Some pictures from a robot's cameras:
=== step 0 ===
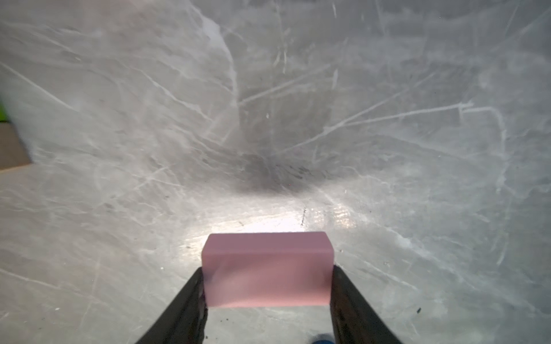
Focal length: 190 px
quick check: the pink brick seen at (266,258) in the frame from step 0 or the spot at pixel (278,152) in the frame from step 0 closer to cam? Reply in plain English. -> Closer: the pink brick seen at (266,258) in the frame from step 0
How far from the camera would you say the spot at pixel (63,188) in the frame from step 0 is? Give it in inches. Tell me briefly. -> Roughly 5.7 inches.
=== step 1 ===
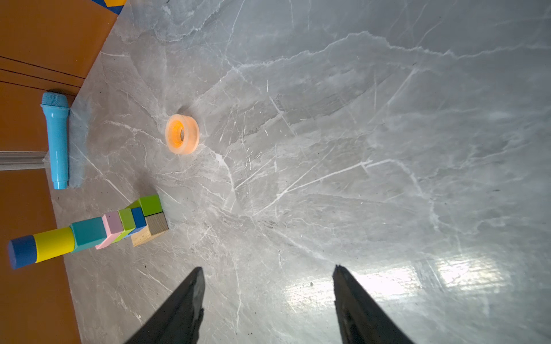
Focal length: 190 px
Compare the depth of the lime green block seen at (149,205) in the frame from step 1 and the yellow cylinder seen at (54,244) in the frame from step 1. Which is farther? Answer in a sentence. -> The lime green block is the farther one.
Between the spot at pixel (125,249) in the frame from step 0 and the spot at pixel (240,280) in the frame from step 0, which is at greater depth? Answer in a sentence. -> That's the spot at pixel (125,249) in the frame from step 0.
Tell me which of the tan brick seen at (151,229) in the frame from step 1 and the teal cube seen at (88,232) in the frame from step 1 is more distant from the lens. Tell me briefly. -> Looks like the tan brick.
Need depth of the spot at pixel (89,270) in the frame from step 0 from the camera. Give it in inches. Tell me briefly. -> 6.4 inches or so.
